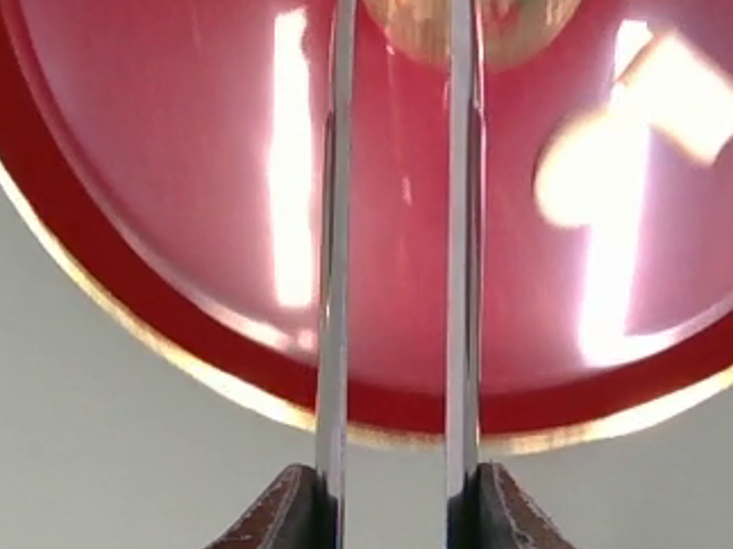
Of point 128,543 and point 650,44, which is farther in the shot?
point 128,543

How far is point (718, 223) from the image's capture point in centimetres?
28.1

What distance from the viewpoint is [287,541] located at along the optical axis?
0.345ft

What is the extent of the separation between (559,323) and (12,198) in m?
0.174

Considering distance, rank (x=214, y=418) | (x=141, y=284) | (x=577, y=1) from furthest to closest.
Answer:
1. (x=214, y=418)
2. (x=141, y=284)
3. (x=577, y=1)

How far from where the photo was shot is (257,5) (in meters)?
0.275

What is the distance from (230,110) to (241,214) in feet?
0.107

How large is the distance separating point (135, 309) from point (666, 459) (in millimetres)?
189

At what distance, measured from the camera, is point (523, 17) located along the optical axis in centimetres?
27.0

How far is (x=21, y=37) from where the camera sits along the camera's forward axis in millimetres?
279

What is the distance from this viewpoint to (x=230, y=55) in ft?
0.915

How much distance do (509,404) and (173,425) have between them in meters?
0.119

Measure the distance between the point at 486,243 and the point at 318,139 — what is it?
2.46 inches

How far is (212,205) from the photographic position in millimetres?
291

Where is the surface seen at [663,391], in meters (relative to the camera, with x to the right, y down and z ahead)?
(0.095, 0.037, 0.277)

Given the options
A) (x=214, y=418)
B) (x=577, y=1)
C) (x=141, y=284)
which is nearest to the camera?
(x=577, y=1)

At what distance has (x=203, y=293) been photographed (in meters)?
0.298

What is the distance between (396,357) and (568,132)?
92mm

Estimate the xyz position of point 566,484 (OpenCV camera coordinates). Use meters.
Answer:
(0.072, 0.076, 0.313)

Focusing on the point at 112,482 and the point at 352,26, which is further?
the point at 112,482

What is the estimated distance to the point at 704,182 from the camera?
27.8 cm

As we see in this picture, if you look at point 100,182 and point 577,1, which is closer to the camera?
point 577,1

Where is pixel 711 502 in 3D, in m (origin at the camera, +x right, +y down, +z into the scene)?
(0.126, 0.083, 0.311)
